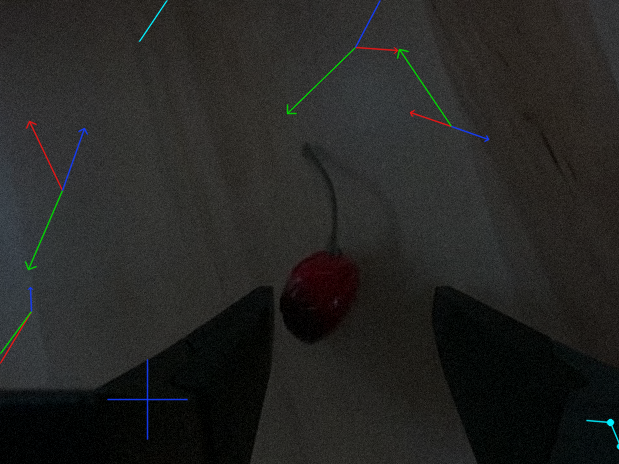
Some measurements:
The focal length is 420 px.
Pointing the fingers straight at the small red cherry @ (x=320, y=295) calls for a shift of 11 mm to the left and 8 mm up.
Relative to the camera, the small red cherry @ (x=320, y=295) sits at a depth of 100 mm.
